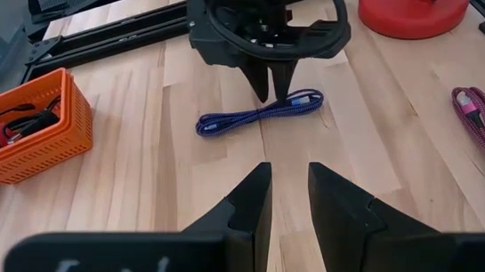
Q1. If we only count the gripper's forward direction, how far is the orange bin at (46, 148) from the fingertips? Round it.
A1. 24cm

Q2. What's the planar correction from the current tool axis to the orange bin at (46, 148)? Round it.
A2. Left by 29cm and down by 10cm

